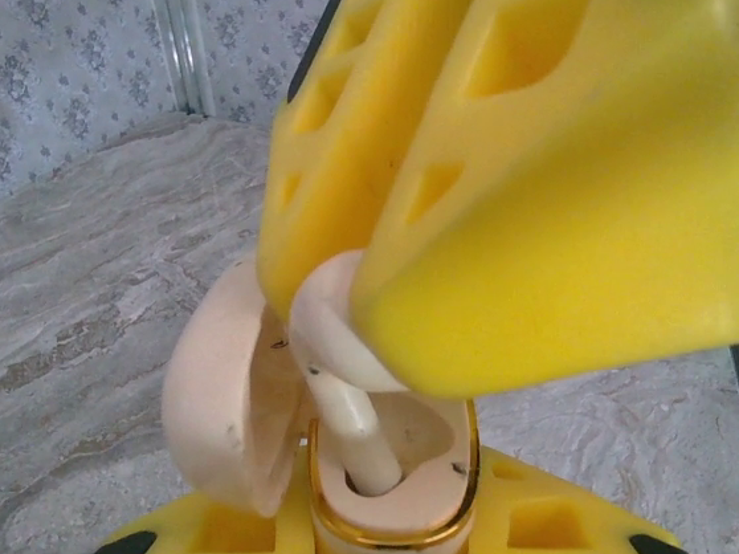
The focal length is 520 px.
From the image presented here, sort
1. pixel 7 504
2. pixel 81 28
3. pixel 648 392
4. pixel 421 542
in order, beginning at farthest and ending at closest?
pixel 81 28 > pixel 648 392 > pixel 7 504 > pixel 421 542

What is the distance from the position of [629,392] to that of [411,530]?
36.4 cm

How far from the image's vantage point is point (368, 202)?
6.4 cm

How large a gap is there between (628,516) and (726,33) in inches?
2.23

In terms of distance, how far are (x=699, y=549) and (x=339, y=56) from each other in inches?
13.22

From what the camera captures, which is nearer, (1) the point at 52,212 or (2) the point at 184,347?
(2) the point at 184,347

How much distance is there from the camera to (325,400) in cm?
6.1

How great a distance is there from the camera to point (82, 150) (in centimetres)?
66.7

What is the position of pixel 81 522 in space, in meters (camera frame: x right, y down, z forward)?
(-0.162, 0.138, 0.291)

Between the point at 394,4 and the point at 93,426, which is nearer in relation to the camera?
the point at 394,4

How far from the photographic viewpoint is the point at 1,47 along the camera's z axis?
0.549m

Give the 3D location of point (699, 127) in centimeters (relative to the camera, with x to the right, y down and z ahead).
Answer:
(2.1, -1.0, 3.3)

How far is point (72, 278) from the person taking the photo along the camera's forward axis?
0.459 metres

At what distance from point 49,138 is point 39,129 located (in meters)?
0.017

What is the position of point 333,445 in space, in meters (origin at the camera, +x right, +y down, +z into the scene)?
(-0.005, 0.021, 0.066)

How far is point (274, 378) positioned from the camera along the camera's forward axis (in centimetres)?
6.6

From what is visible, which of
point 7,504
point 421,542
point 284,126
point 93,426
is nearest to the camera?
point 421,542

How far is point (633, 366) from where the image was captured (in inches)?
15.18

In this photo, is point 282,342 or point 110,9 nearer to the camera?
point 282,342

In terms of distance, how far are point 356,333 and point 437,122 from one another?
0.066 feet

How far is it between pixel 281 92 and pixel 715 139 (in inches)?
31.56

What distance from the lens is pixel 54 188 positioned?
0.580 metres

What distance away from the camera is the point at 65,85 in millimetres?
625
